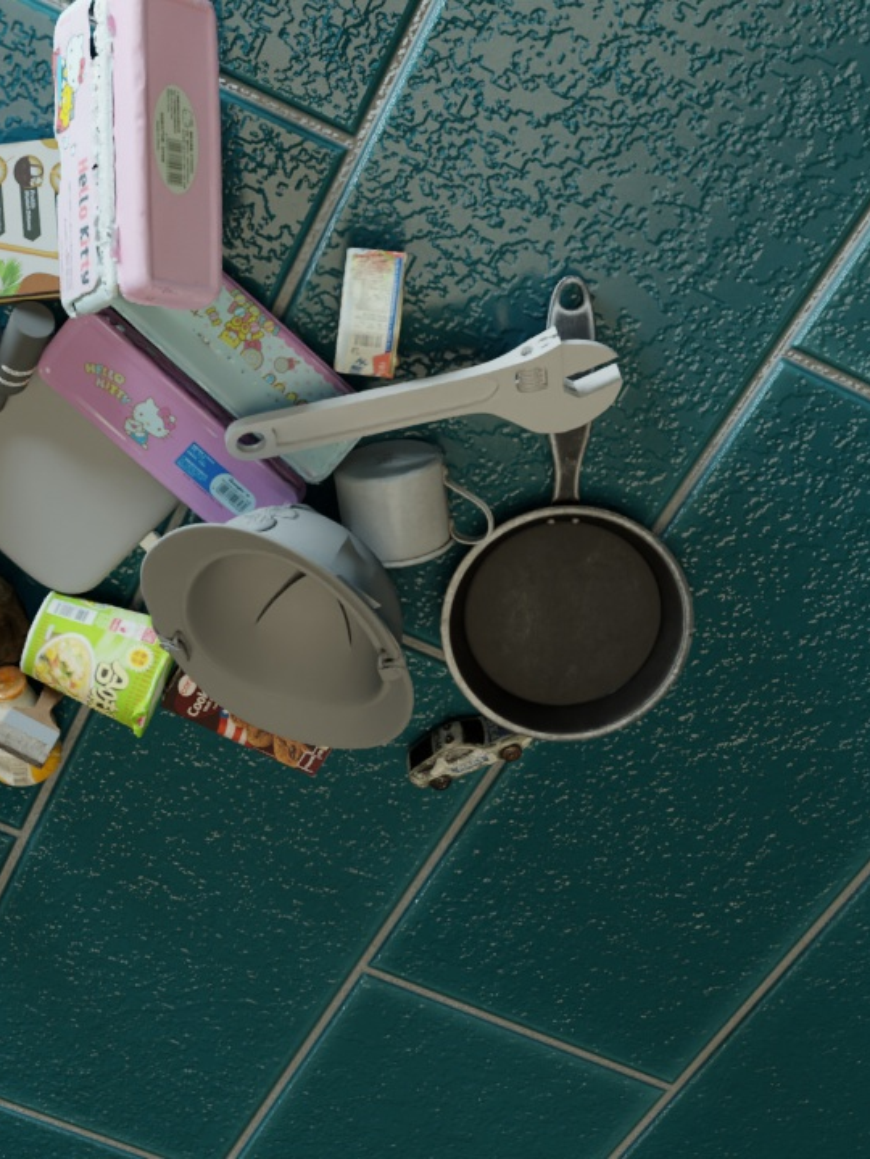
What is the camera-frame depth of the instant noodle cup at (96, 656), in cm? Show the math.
Edges: (34, 617), (163, 690)
Actual size parallel to the image plane ≈ 11.7 cm
Size in the image = √((163 − 34)² + (690 − 617)²) = 148 px
Focal length ≈ 1480 px
Distance = focal length × actual size / size in the image = 1480 × 11.7 / 148 = 117.0 cm
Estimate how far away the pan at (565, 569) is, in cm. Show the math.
Edges: (589, 292), (451, 678)
Actual size parallel to the image plane ≈ 30.5 cm
Size in the image = √((589 − 451)² + (678 − 292)²) = 410 px
Distance = focal length × actual size / size in the image = 1480 × 30.5 / 410 = 110.1 cm
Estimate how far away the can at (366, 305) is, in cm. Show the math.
Edges: (376, 249), (363, 376)
Actual size parallel to the image plane ≈ 8.8 cm
Size in the image = √((376 − 363)² + (376 − 249)²) = 128 px
Distance = focal length × actual size / size in the image = 1480 × 8.8 / 128 = 101.8 cm
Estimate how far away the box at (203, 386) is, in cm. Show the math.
Edges: (89, 315), (299, 500)
Actual size parallel to the image plane ≈ 19.9 cm
Size in the image = √((299 − 89)² + (500 − 315)²) = 280 px
Distance = focal length × actual size / size in the image = 1480 × 19.9 / 280 = 105.2 cm
